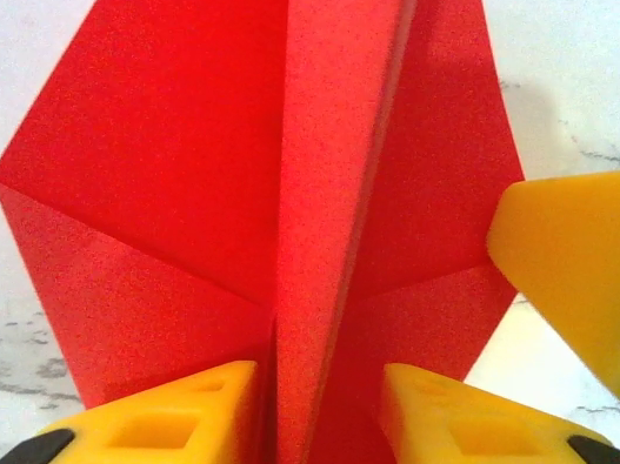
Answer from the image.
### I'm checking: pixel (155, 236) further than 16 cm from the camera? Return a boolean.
False

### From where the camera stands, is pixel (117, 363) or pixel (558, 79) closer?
Pixel (117, 363).

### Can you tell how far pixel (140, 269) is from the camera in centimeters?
~8.7 cm.

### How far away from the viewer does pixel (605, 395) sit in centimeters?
~13.0 cm.

